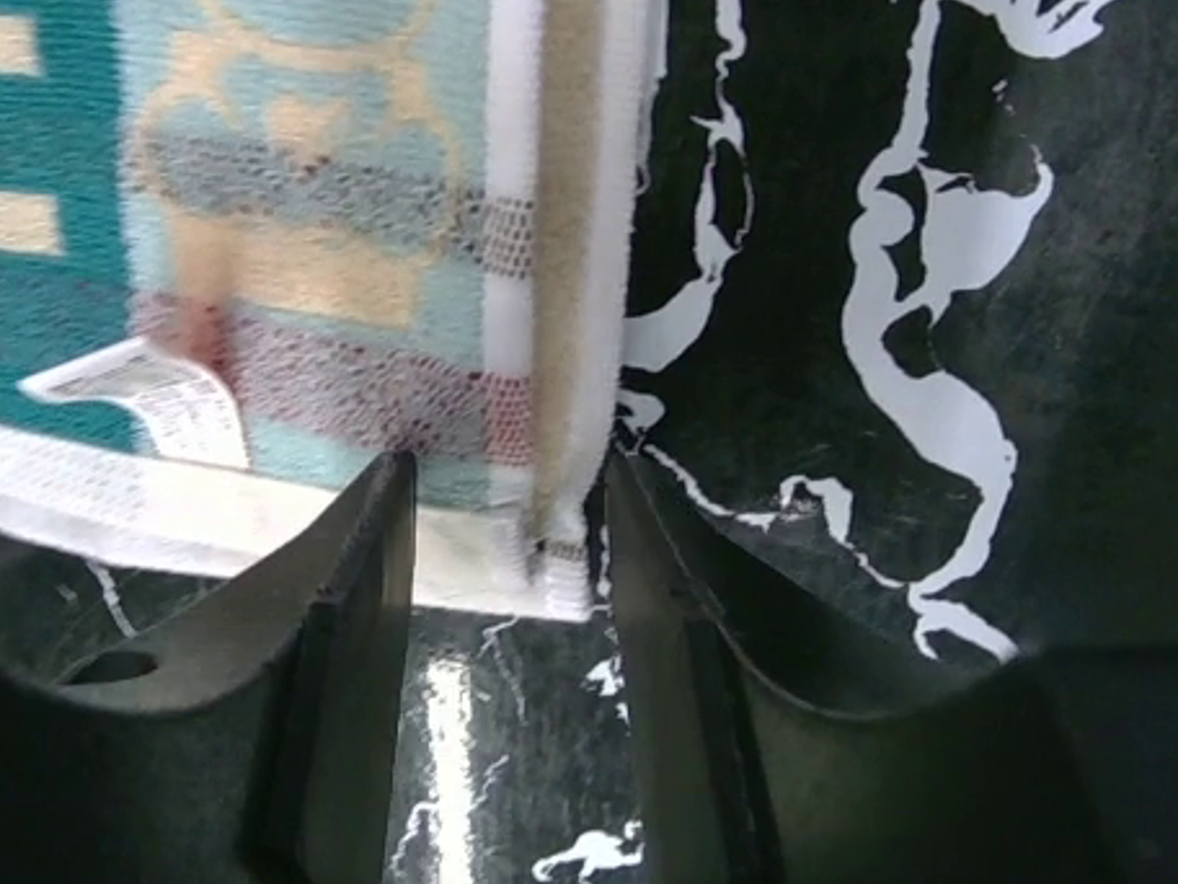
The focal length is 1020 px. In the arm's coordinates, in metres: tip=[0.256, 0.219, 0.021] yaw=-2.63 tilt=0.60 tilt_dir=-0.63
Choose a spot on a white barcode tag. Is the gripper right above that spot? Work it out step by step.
White barcode tag: at (182, 404)
Where the gripper would land: (520, 465)
Offset right in the image ≈ -0.057 m
Offset up in the image ≈ 0.005 m
Image right, in the arm's axes = (cos(yaw), sin(yaw)) = (cos(-2.63), sin(-2.63)) = (-0.872, -0.490)
Image up, in the arm's axes = (-sin(yaw), cos(yaw)) = (0.490, -0.872)
Move = offset right × image right + offset up × image up = -0.057 × (-0.872, -0.490) + 0.005 × (0.490, -0.872) = (0.052, 0.024) m
Goal = tip + move = (0.256, 0.219) + (0.052, 0.024) = (0.308, 0.243) m
Distance to move = √(0.052² + 0.024²) = 0.057 m
Lined up (within 0.02 m)? 0.057 ≥ 0.02, so no
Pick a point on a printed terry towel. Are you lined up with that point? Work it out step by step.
Printed terry towel: at (125, 107)
Where the gripper would land: (520, 465)
Offset right in the image ≈ -0.057 m
Offset up in the image ≈ 0.053 m
Image right, in the arm's axes = (cos(yaw), sin(yaw)) = (cos(-2.63), sin(-2.63)) = (-0.872, -0.490)
Image up, in the arm's axes = (-sin(yaw), cos(yaw)) = (0.490, -0.872)
Move = offset right × image right + offset up × image up = -0.057 × (-0.872, -0.490) + 0.053 × (0.490, -0.872) = (0.076, -0.018) m
Goal = tip + move = (0.256, 0.219) + (0.076, -0.018) = (0.332, 0.201) m
Distance to move = √(0.076² + (-0.018)²) = 0.078 m
Lined up (within 0.02 m)? 0.078 ≥ 0.02, so no
